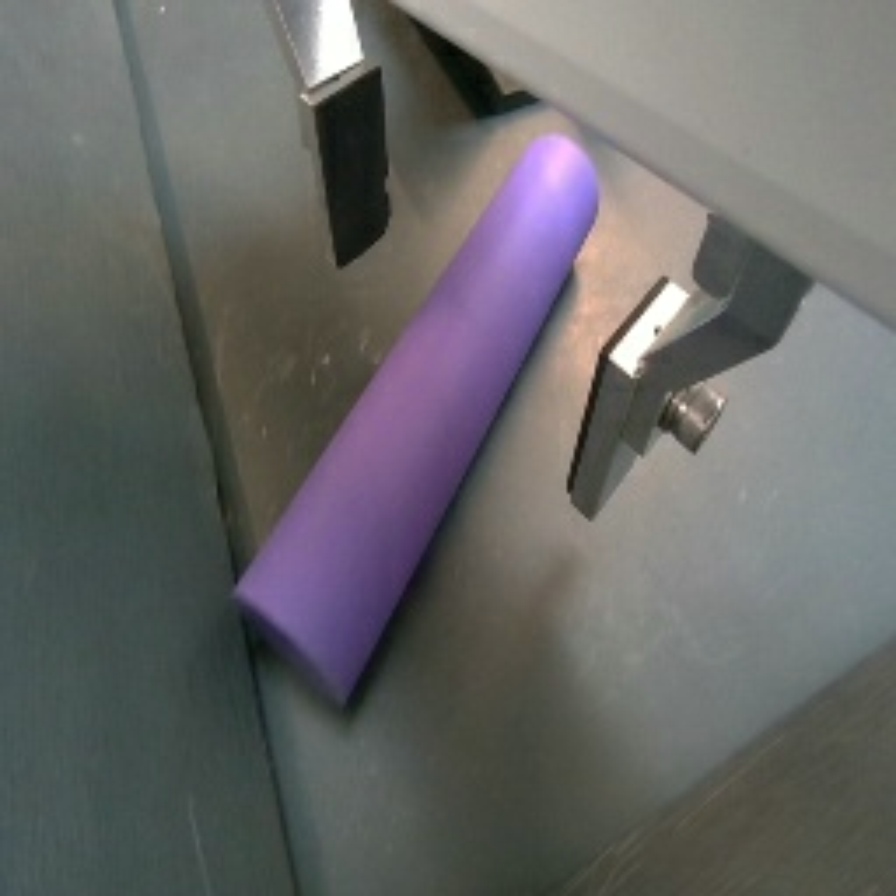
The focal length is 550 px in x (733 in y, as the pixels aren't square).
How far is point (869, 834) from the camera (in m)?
0.102
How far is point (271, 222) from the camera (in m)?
0.212
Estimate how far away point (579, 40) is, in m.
0.071
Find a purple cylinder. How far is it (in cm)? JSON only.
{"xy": [341, 558], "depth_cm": 12.1}
